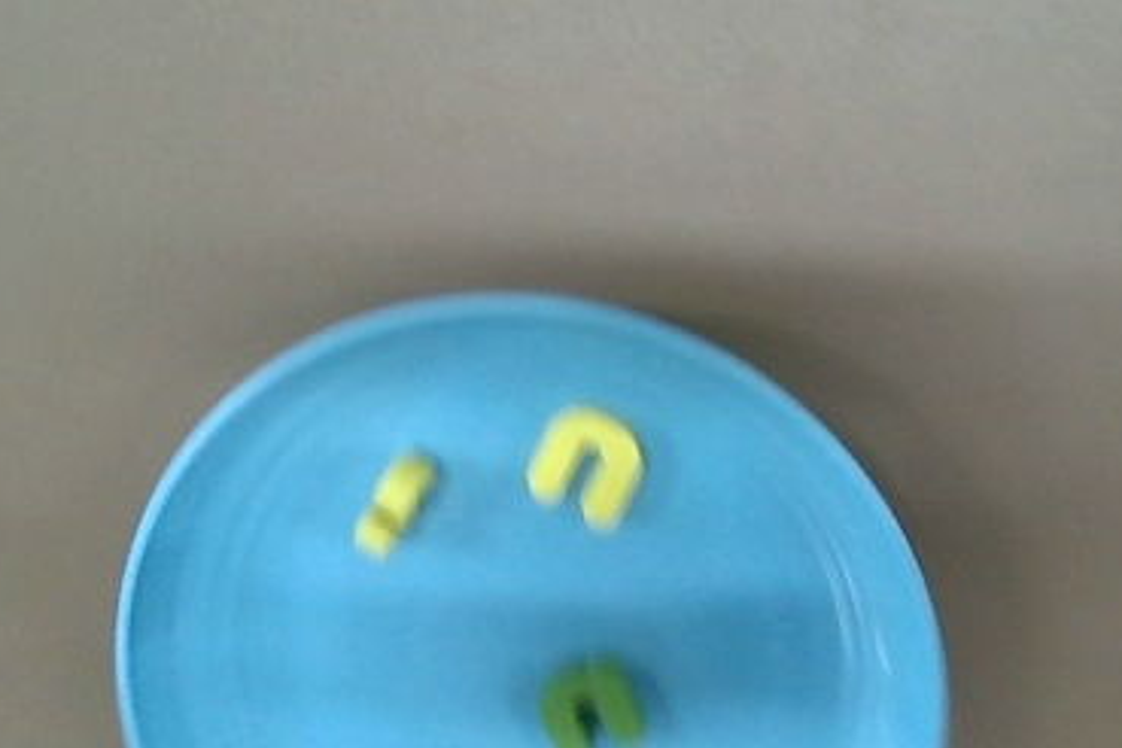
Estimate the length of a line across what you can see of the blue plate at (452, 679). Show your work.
True size ≈ 19.5 cm
Endpoints: (117, 679), (947, 679)
Apparent size = 947 - 117 = 830 px
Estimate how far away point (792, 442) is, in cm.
26.3
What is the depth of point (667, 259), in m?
0.274
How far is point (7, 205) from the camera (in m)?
0.282
